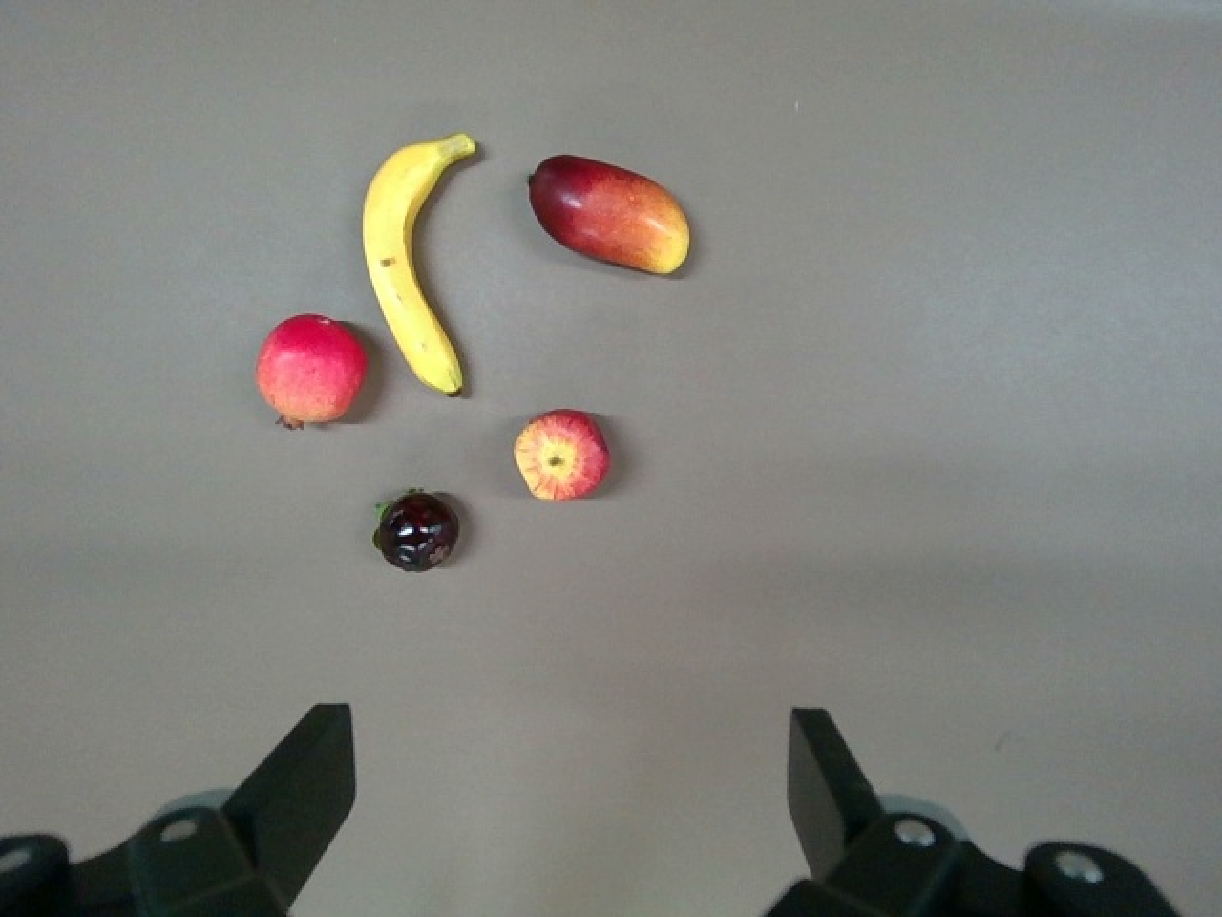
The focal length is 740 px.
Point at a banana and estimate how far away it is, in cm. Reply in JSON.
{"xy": [405, 180], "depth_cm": 53.5}
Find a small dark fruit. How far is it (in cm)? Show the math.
Position in the image: (417, 526)
Endpoints: (404, 567), (429, 493)
Span in the image = √((429 - 404)² + (567 - 493)²) = 78 px
True span ≈ 5.9 cm
Distance = focal length × true span / span in the image = 740 × 5.9 / 78 = 56.0 cm
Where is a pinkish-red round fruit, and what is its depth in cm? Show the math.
Position in the image: (312, 362)
Endpoints: (281, 322), (341, 416)
Span in the image = √((341 - 281)² + (416 - 322)²) = 112 px
True span ≈ 7.8 cm
Distance = focal length × true span / span in the image = 740 × 7.8 / 112 = 51.5 cm
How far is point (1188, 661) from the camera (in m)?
0.588
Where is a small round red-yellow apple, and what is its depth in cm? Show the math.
Position in the image: (562, 453)
Endpoints: (548, 413), (576, 497)
Span in the image = √((576 - 548)² + (497 - 413)²) = 89 px
True span ≈ 6.2 cm
Distance = focal length × true span / span in the image = 740 × 6.2 / 89 = 51.6 cm
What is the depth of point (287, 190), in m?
0.568
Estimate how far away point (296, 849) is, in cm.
12.6
